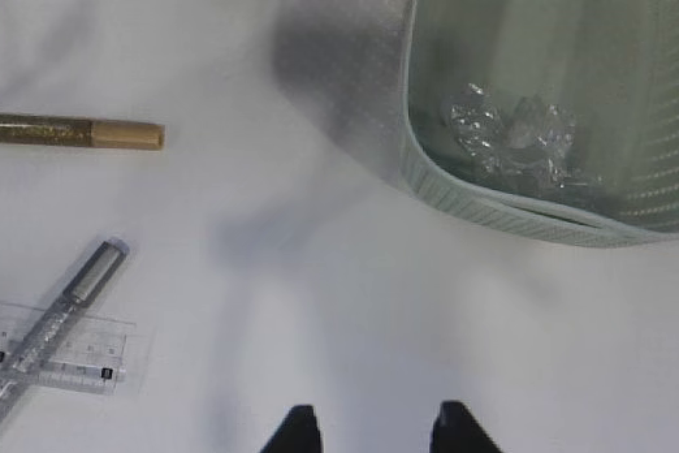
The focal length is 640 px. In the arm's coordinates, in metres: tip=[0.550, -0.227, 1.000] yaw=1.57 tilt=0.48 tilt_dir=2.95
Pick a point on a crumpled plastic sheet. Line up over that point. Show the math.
Crumpled plastic sheet: at (507, 126)
Spot straight below the gripper: (328, 355)
Gap right in the picture ≈ 0.090 m
Gap up in the picture ≈ 0.114 m
Picture right, in the arm's axes = (cos(yaw), sin(yaw)) = (cos(1.57), sin(1.57)) = (0.001, 1.000)
Picture up, in the arm's axes = (-sin(yaw), cos(yaw)) = (-1.000, 0.001)
Move = gap right * picture right + gap up * picture up = 0.090 * (0.001, 1.000) + 0.114 * (-1.000, 0.001) = (-0.114, 0.090) m
New position = tip + move = (0.550, -0.227) + (-0.114, 0.090) = (0.436, -0.137) m
Distance to move = sqrt((-0.114)^2 + 0.090^2) = 0.145 m
Lined up before the move (within 0.02 m)? 0.145 >= 0.02, so no
